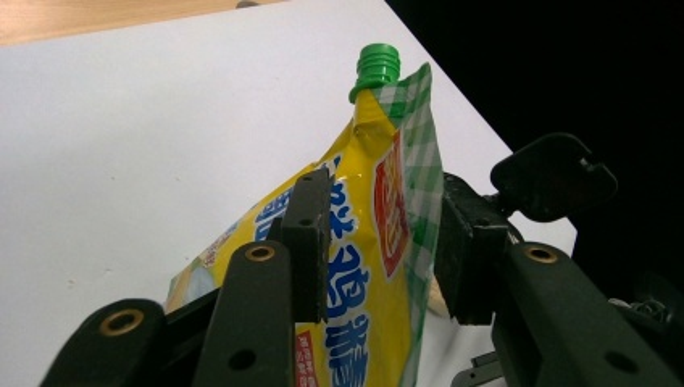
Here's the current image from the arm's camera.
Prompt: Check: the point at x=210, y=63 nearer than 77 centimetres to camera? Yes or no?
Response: Yes.

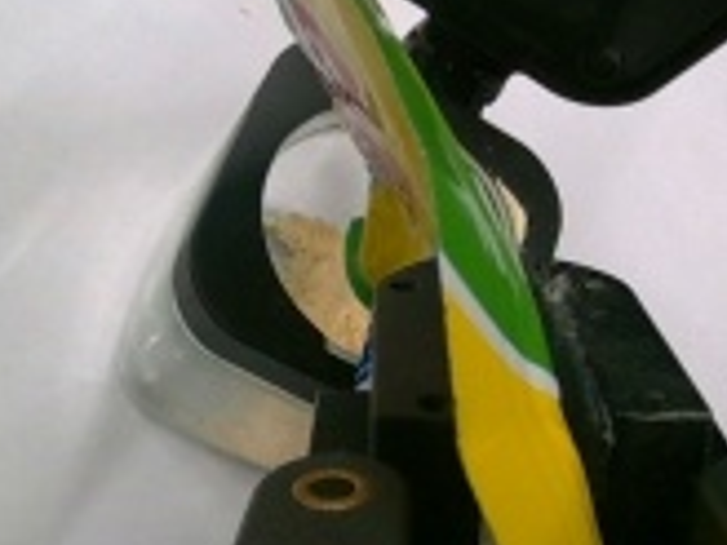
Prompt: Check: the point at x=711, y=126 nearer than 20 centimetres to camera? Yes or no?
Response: No.

